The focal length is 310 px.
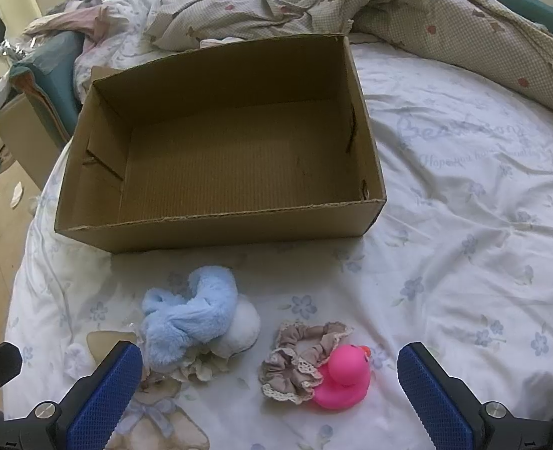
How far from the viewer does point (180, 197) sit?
1.096 feet

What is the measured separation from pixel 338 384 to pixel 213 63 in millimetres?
317

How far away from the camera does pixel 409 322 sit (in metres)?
0.23

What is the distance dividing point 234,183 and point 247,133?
68 mm

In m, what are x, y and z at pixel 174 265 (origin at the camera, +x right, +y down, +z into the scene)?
(-0.102, 0.039, 0.295)

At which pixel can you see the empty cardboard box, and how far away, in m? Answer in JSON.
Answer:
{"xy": [224, 231], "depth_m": 0.258}

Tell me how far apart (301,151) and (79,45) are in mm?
717

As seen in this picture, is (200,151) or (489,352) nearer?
(489,352)

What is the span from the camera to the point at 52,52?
482 mm

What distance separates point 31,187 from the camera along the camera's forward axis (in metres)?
1.34

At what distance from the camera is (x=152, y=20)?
745 millimetres

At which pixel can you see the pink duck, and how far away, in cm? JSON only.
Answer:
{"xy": [342, 379], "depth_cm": 18.1}

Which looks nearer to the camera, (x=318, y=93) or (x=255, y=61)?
(x=255, y=61)

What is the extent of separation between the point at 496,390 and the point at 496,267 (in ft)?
0.39

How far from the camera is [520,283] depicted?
0.22 m

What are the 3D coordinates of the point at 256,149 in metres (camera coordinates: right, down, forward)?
(-0.023, -0.087, 0.345)

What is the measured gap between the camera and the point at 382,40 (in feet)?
2.19

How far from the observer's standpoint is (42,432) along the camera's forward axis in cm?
4.6

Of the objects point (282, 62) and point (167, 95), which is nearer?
point (282, 62)
